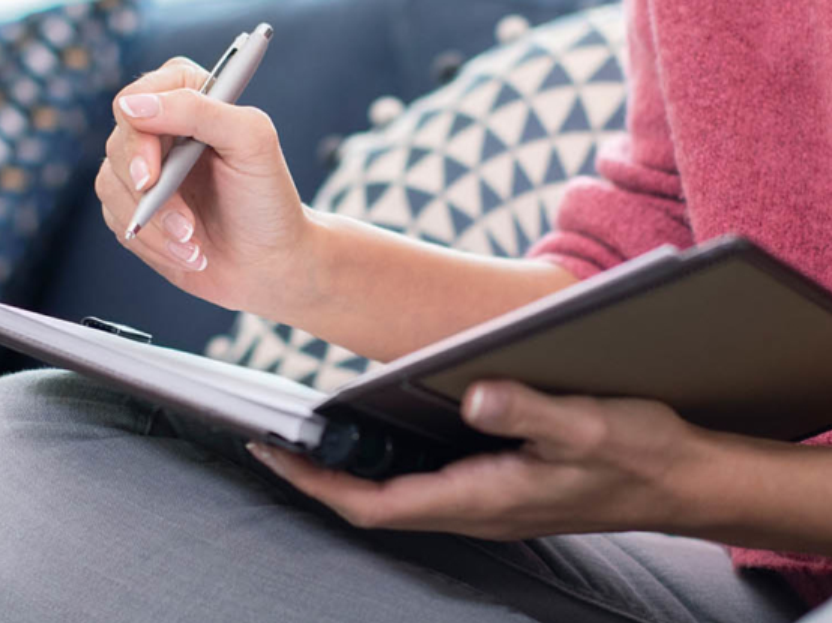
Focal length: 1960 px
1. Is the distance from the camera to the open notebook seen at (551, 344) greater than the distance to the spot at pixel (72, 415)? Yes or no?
No.
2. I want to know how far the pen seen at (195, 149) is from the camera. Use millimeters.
About 820 millimeters.
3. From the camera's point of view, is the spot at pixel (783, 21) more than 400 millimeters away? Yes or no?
Yes.
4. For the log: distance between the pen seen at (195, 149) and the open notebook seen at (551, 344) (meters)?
About 0.247 meters.
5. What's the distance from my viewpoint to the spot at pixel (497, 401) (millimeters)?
About 651 millimeters.
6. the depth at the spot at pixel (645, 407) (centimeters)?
About 70.2 centimeters.
